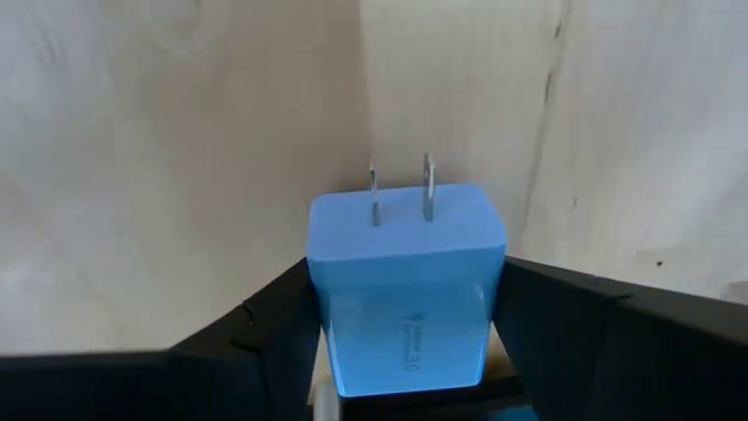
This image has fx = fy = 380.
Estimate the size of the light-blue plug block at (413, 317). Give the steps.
Actual size ≈ 5.6 cm
Opposite edges: (401, 189), (420, 391)
Size in pixels = √((420 − 401)² + (391 − 189)²) = 203 px
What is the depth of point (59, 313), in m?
0.129
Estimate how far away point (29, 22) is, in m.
0.077
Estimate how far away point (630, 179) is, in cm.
11.8
